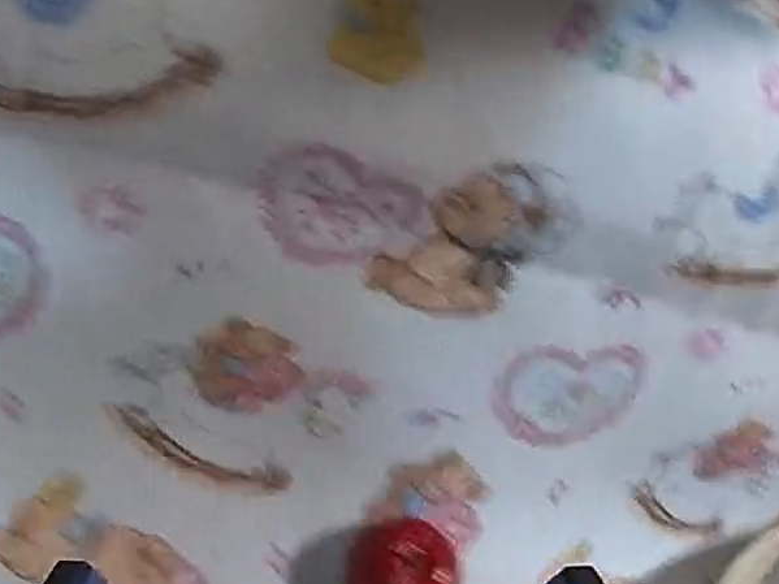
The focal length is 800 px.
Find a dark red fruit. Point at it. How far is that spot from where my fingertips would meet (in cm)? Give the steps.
Where the fingertips would meet: pixel (318, 576), depth ≈ 13.1 cm
Dark red fruit: pixel (399, 565), depth ≈ 17.2 cm
Ahead = object depth - fingertip depth = 17.2 - 13.1 = 4.1 cm
Right of the fingertips ≈ 1.8 cm
Down from the fingertips ≈ 0.9 cm
Distance = √(ahead² + right² + down²) = √(4.1² + 1.8² + 0.9²) = 4.6 cm
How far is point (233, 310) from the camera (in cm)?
15.2
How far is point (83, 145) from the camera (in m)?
0.126
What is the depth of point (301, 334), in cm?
15.7
